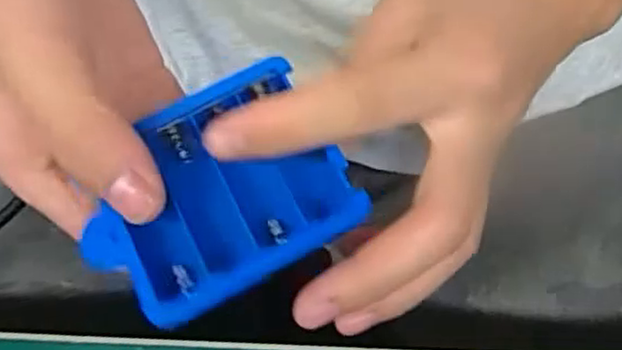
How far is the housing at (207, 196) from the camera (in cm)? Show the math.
Edge pixels: (114, 271), (334, 146)
True size ≈ 7.8 cm
Size in pixels = sqrt((334 - 114)^2 + (271 - 146)^2) = 253 px
Focal length ≈ 680 px
Depth = focal length * true size / size in pixels = 680 * 7.8 / 253 = 21.0 cm
